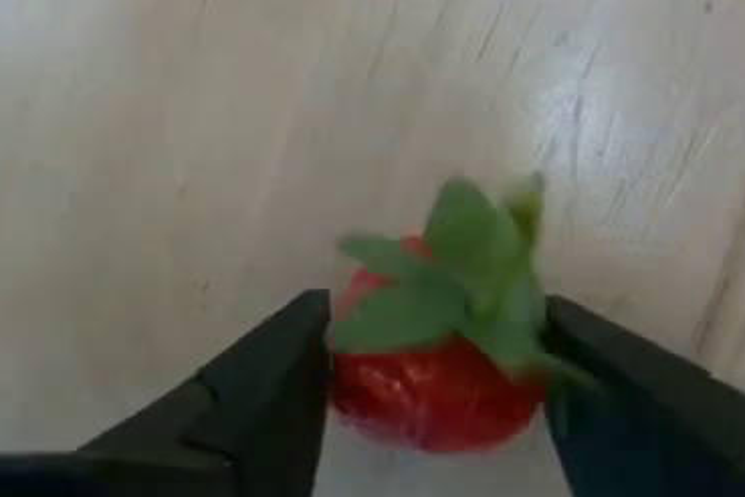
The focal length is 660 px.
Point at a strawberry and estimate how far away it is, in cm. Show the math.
Position in the image: (441, 362)
Edges: (422, 235), (475, 449)
Apparent size = √((475 − 422)² + (449 − 235)²) = 220 px
Actual size ≈ 3.1 cm
Distance = focal length × actual size ÷ apparent size = 660 × 3.1 ÷ 220 = 9.3 cm
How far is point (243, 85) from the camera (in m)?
0.106
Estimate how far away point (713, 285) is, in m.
0.104
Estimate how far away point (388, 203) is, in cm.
10.6
